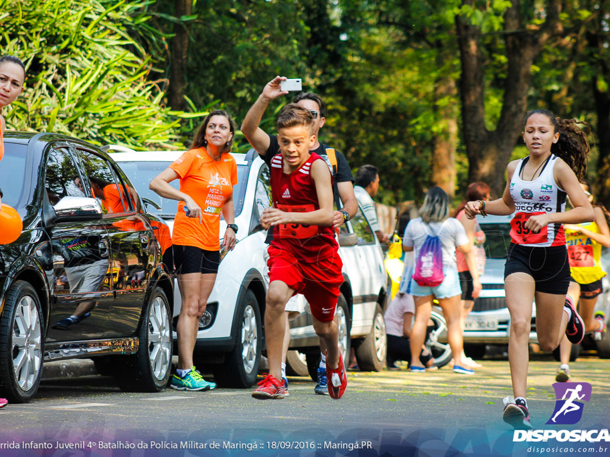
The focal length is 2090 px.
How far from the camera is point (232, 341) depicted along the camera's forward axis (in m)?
16.6

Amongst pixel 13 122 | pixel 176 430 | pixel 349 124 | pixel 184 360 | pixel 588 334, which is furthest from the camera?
pixel 349 124

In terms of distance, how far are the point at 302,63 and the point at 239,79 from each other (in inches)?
109

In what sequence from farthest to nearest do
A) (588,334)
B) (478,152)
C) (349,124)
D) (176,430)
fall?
(349,124), (478,152), (588,334), (176,430)

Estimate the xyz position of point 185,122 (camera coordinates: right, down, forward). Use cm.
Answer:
(-176, -157, 3078)

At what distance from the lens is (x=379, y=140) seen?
69.3 meters

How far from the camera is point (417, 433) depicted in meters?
11.9

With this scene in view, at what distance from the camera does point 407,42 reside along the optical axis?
56.8 meters

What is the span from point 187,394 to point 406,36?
43.7 m

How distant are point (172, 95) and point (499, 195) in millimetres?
5689

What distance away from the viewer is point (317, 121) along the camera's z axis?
1470 centimetres

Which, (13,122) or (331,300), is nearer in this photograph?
(331,300)

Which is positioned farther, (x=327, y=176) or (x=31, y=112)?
(x=31, y=112)

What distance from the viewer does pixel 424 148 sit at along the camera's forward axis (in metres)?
71.5

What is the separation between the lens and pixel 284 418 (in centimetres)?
1295

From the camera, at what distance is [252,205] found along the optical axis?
1772cm

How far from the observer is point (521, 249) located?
1321cm

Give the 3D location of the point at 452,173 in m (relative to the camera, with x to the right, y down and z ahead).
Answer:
(4.01, -1.49, 56.85)

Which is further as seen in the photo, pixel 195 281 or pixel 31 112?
pixel 31 112

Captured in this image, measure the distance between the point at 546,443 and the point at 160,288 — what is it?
20.8ft

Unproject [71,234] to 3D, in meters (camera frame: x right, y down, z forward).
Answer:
(-1.58, 0.04, 14.14)

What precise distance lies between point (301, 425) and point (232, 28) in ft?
87.3

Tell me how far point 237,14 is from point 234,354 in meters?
22.6
